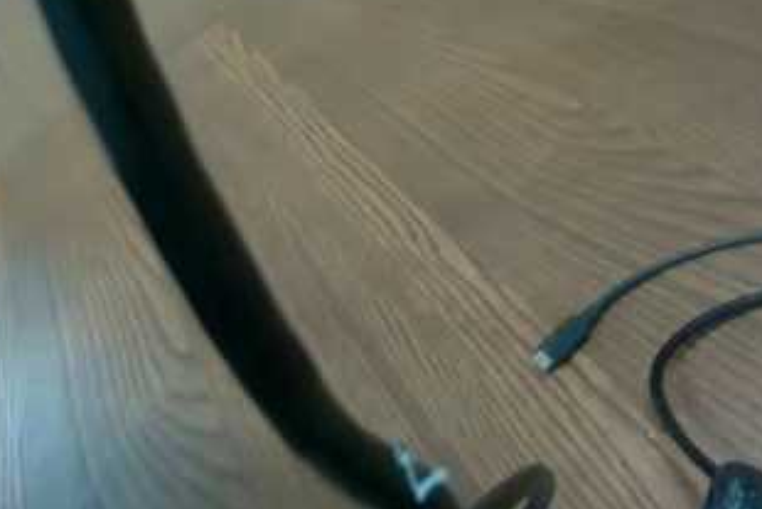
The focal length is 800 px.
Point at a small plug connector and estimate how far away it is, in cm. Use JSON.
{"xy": [564, 343], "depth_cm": 36.6}
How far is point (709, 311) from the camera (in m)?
0.347
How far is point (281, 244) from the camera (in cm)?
51.9
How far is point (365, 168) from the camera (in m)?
0.544
